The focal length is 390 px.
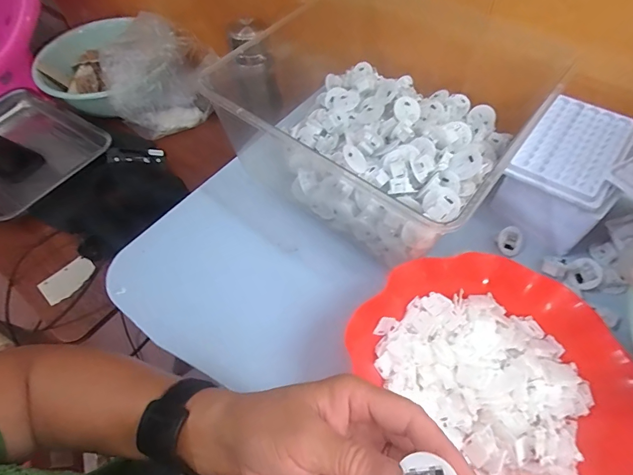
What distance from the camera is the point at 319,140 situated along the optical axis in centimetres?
47.5

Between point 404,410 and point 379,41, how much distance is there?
0.617m

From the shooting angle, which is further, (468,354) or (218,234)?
(218,234)

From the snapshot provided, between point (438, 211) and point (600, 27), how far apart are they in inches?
11.33

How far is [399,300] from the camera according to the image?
392 mm

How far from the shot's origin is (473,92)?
1.805 feet

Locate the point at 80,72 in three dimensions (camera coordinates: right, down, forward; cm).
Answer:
(-50.2, -35.2, 81.7)

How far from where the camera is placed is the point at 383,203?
37.5 cm

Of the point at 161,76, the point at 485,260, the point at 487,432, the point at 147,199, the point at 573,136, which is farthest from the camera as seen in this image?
the point at 161,76

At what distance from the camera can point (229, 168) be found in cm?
51.1

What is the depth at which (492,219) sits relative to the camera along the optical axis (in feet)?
1.555

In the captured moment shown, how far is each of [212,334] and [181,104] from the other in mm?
575

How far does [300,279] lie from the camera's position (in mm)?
449

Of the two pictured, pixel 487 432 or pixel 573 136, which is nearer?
pixel 487 432

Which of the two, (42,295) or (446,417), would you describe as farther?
(42,295)

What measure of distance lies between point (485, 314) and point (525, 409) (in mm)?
84

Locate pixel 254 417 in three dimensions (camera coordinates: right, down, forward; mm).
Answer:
(-36, 105, 226)

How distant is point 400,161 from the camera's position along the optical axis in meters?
0.387

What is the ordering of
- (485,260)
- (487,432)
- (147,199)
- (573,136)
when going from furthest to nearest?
(147,199) > (573,136) > (485,260) > (487,432)

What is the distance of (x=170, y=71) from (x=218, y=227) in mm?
477

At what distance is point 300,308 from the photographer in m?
0.439

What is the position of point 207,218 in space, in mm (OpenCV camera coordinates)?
(-135, -23, 476)

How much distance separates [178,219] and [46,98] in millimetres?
605
